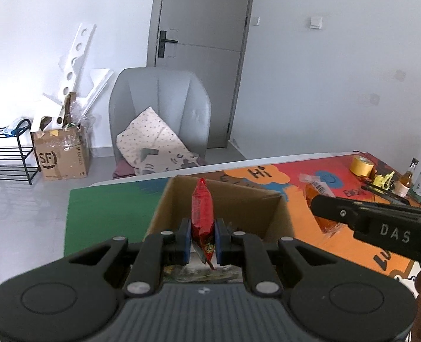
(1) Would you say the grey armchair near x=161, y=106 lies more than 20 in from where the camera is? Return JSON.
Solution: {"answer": true}
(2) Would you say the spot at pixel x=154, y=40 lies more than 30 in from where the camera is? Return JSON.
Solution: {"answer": true}
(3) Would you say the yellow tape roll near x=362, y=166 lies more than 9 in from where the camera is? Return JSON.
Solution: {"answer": true}
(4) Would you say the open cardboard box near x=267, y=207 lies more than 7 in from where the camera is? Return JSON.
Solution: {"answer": true}
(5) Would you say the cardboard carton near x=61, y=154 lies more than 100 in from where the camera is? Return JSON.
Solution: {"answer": false}
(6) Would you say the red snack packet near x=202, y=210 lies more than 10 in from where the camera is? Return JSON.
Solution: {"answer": false}
